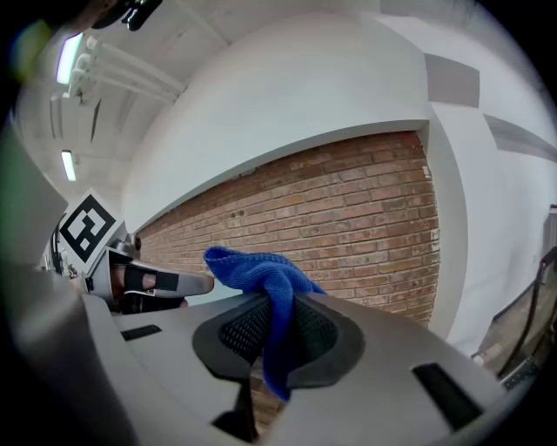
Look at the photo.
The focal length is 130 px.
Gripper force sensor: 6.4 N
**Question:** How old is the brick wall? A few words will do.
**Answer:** Can't tell from the photo.

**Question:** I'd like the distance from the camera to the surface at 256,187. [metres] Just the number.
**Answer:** 0.765

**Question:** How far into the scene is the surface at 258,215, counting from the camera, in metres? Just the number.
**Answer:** 0.770

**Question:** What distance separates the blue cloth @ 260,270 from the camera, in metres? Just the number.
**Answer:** 0.098

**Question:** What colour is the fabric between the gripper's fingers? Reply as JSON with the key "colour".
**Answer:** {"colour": "blue"}

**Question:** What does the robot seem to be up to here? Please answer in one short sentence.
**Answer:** It seems to be holding up a piece of cloth in its gripper.

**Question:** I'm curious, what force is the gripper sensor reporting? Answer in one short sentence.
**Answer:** The gripper force sensor reads 6.4 N.

